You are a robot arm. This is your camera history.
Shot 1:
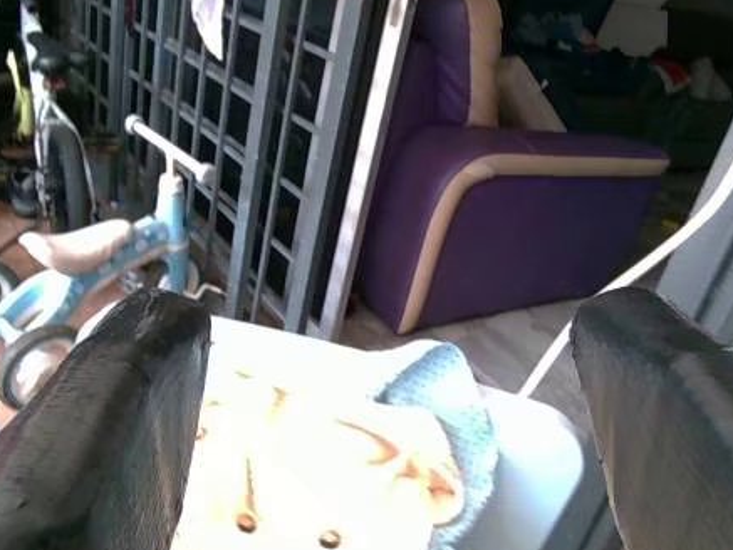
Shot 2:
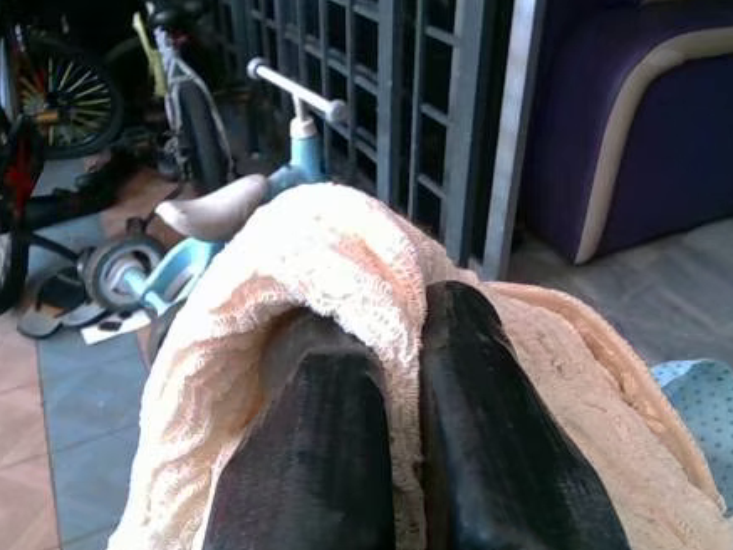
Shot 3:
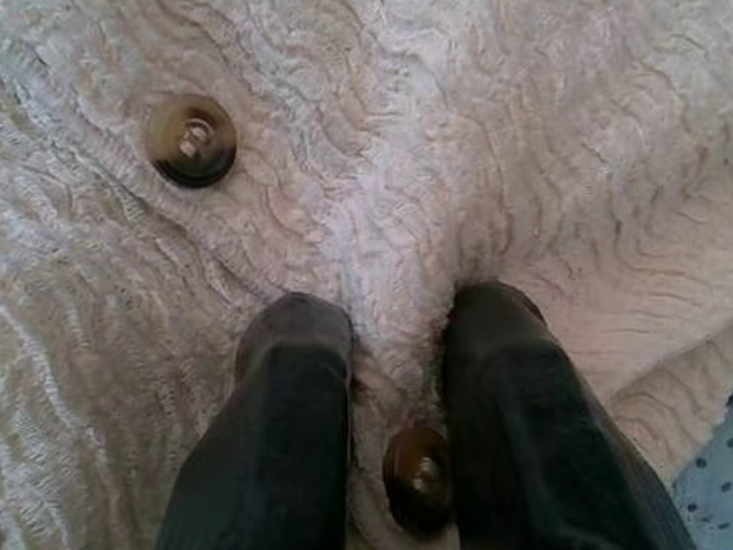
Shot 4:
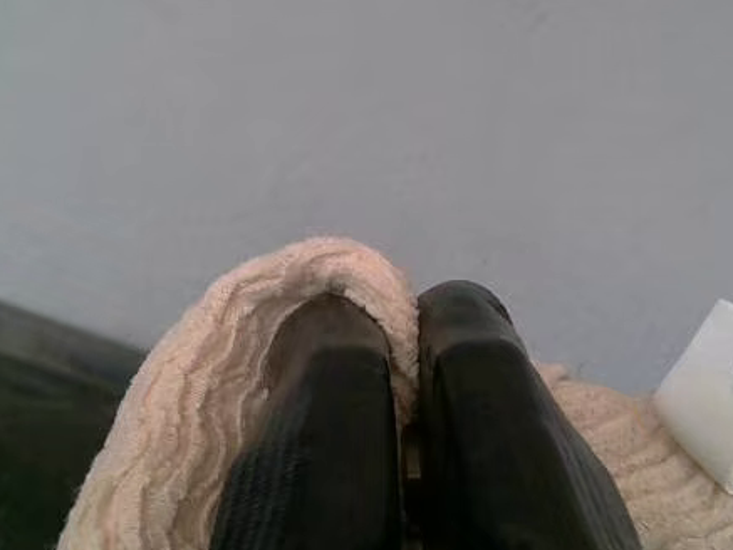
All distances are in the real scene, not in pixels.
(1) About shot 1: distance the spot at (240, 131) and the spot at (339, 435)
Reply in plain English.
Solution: Measured in 3D, the distance from the spot at (240, 131) to the spot at (339, 435) is 109.5cm.
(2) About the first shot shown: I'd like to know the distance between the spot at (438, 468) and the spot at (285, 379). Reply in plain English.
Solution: The distance from the spot at (438, 468) to the spot at (285, 379) is 11.3cm.
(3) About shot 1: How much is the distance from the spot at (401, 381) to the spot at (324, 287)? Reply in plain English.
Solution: The spot at (401, 381) and the spot at (324, 287) are 101.3cm apart.
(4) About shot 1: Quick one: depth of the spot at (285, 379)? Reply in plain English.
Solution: The z-distance from the camera to the spot at (285, 379) is 44.5cm.
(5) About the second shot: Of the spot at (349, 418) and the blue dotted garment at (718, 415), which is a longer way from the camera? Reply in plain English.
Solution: For the spot at (349, 418) versus the blue dotted garment at (718, 415), the deeper object is the blue dotted garment at (718, 415).
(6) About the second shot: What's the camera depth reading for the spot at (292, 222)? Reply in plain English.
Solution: Seen from the camera, the spot at (292, 222) lies at a depth of 9.9cm.
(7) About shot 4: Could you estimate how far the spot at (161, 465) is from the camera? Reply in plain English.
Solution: The distance between the lens and the spot at (161, 465) is 7.5cm.
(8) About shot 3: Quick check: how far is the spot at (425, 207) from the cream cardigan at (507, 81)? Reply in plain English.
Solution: The spot at (425, 207) and the cream cardigan at (507, 81) are 2.4cm apart.
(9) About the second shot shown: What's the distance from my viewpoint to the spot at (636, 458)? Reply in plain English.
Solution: From where the picture was taken, the spot at (636, 458) is about 10.3cm away.
